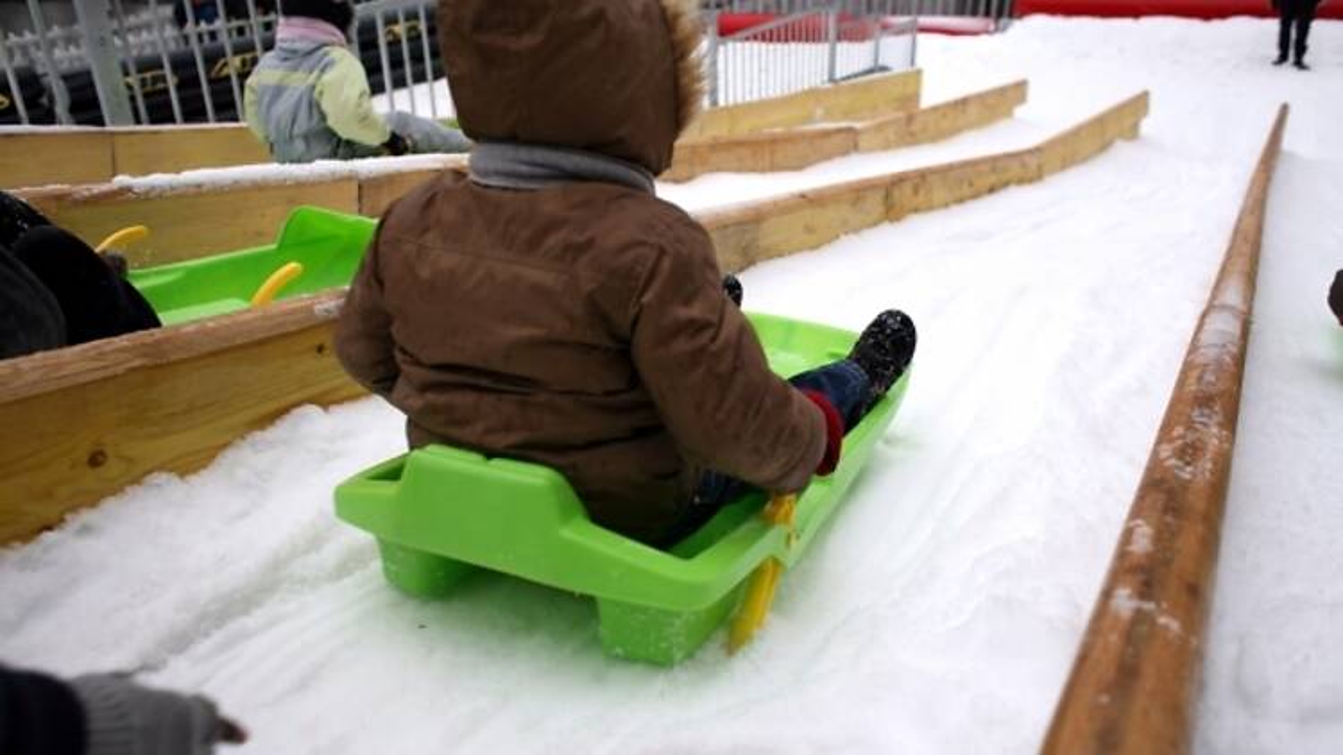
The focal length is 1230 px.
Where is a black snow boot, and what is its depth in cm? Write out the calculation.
Pixel: (885, 351)
Endpoints: (865, 410), (898, 310)
Apparent size = √((898 − 865)² + (410 − 310)²) = 105 px
Physical size ≈ 15.0 cm
Distance = focal length × physical size ÷ apparent size = 1230 × 15.0 ÷ 105 = 175.7 cm
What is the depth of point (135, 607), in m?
1.383
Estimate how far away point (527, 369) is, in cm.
122.4
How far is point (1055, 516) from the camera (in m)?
1.580
